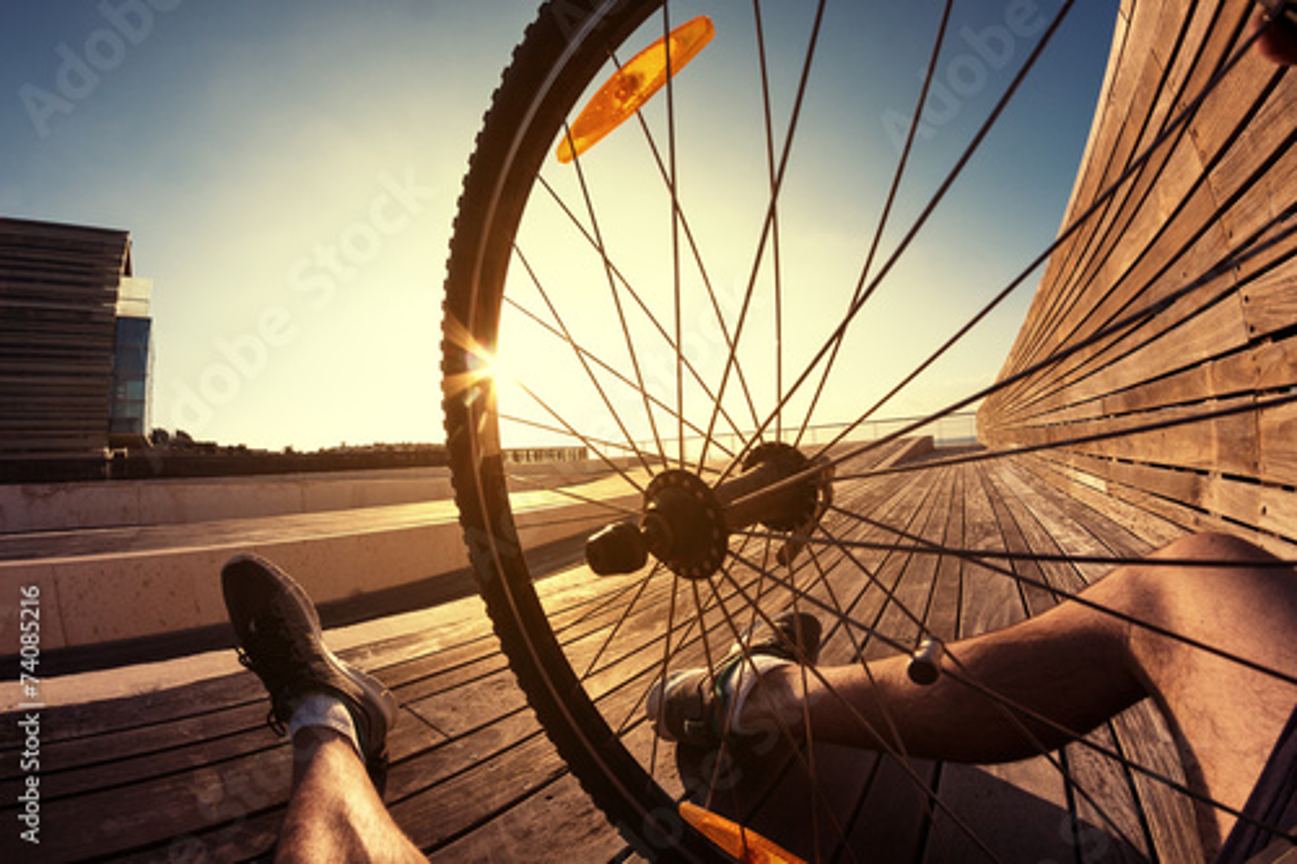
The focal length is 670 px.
The orange spoke reflector at 634,86 — how long is it? Tell me briefly.
Around 9.4 centimeters, longest side.

